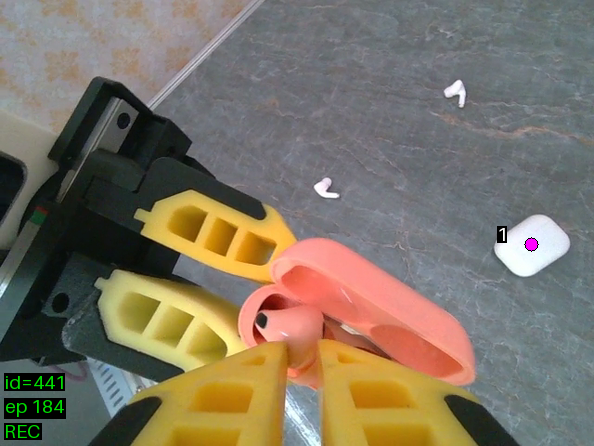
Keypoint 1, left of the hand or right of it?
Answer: right
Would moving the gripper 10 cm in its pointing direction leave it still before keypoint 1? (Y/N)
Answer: Y
